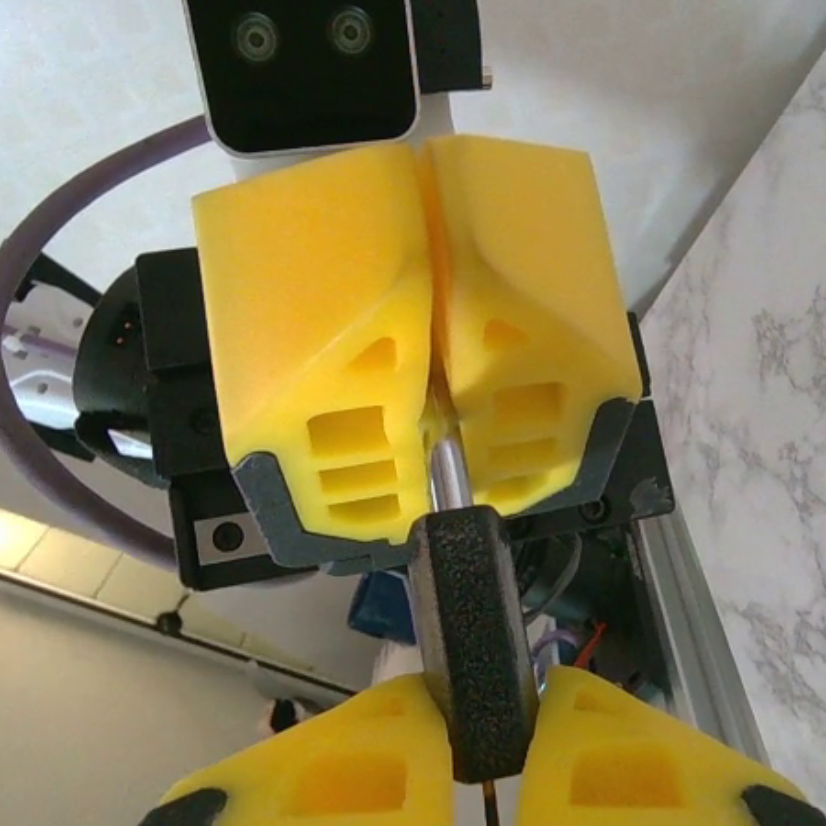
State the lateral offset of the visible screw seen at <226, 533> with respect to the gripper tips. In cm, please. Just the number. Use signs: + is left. 5.2
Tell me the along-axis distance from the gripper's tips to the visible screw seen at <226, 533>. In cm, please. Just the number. 5.1
